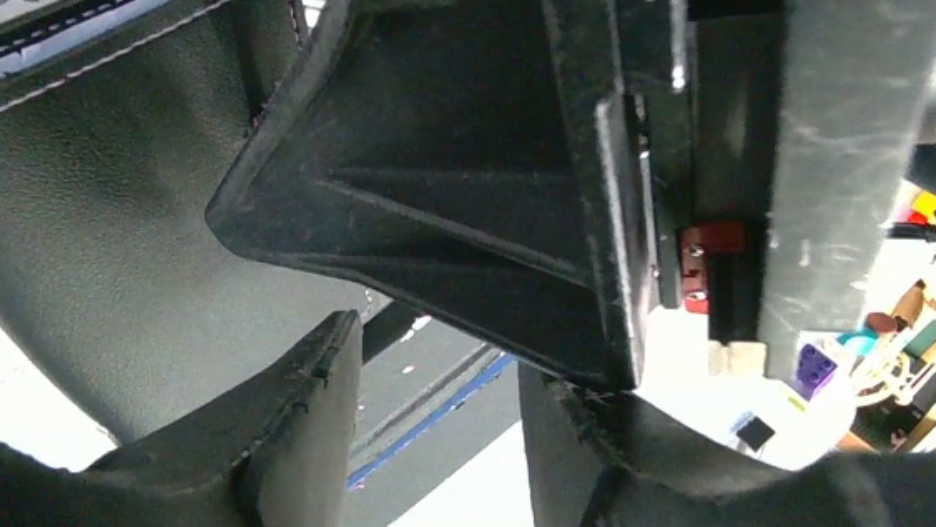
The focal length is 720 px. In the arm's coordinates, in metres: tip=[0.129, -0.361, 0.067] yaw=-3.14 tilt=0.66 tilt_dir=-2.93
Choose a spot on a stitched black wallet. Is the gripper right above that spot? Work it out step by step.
Stitched black wallet: pixel (57, 132)
Spot straight below the gripper: (306, 191)
Offset right in the picture: about -0.050 m
Offset up in the picture: about 0.047 m
Picture right, in the arm's axes = (cos(yaw), sin(yaw)) = (cos(-3.14), sin(-3.14)) = (-1.000, -0.002)
Picture up, in the arm's axes = (-sin(yaw), cos(yaw)) = (0.002, -1.000)
Move = offset right * picture right + offset up * picture up = -0.050 * (-1.000, -0.002) + 0.047 * (0.002, -1.000) = (0.050, -0.047) m
Goal = tip + move = (0.129, -0.361) + (0.050, -0.047) = (0.179, -0.408) m
Distance to move = sqrt(0.050^2 + (-0.047)^2) = 0.069 m
Lined up (within 0.02 m)? 0.069 >= 0.02, so no
